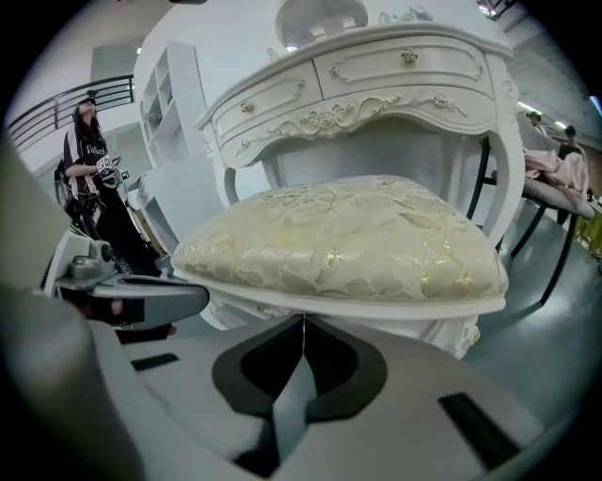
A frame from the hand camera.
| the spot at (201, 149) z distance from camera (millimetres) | 804 |
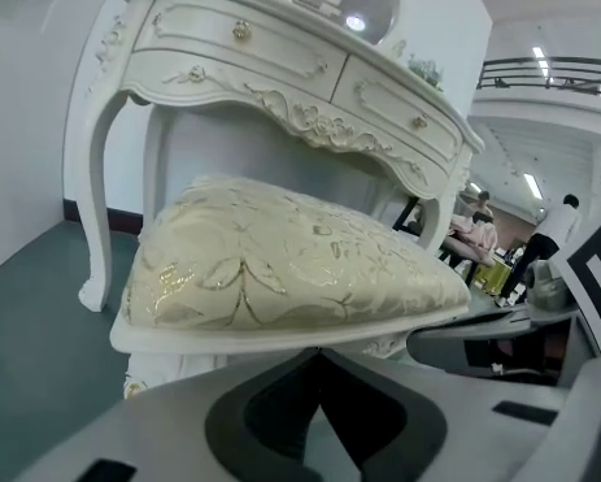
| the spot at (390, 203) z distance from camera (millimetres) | 843 |
